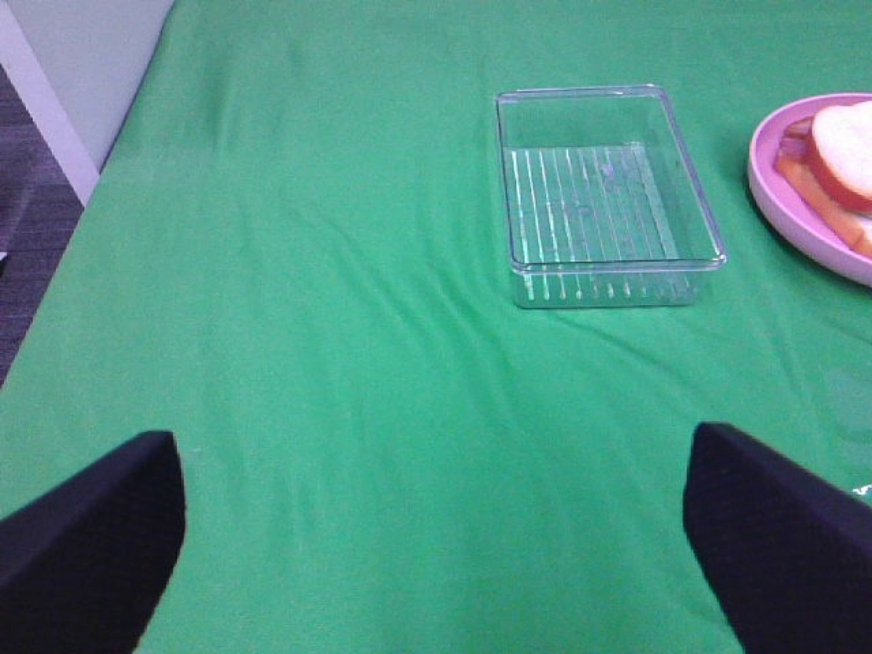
- In which lateral direction, left or right, does the plate at (788, 214) sit relative to the gripper?
- Right
- Distance the end effector must still advance to draw level with the green cloth at (431, 466)?
- 22.6 cm
